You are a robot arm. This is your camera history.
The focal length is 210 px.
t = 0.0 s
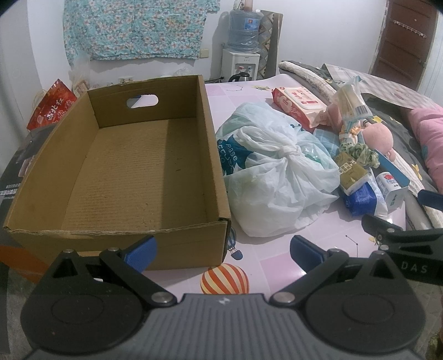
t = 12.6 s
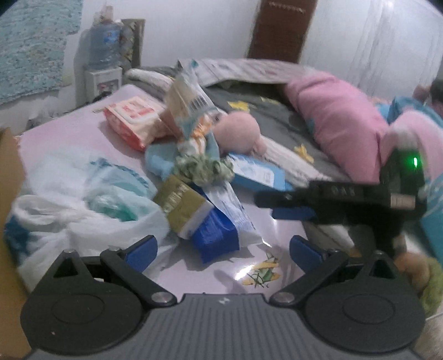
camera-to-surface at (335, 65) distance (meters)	1.87
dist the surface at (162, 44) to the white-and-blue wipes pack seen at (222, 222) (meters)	2.07
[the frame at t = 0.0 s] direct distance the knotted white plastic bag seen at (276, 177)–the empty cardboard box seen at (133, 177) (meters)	0.26
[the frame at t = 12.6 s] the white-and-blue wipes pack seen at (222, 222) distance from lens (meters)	0.26
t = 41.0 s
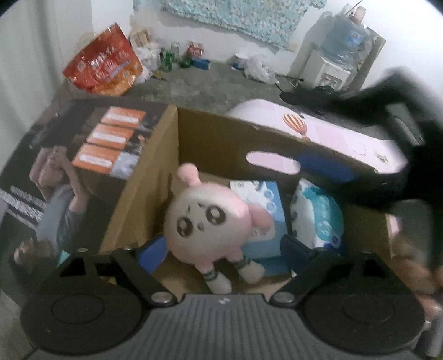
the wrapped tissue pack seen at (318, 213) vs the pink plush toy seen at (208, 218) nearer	pink plush toy
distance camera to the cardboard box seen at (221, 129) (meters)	0.24
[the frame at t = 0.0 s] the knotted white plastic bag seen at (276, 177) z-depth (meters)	0.28
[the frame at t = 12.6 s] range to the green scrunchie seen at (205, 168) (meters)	0.27
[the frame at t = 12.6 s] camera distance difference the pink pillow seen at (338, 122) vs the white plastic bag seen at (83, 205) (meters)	0.27
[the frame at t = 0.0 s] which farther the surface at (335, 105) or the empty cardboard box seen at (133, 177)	surface at (335, 105)
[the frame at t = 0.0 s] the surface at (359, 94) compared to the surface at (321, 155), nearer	surface at (321, 155)
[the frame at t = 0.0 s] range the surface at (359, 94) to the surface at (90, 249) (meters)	0.57
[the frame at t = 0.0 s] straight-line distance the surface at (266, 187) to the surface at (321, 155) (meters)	0.13
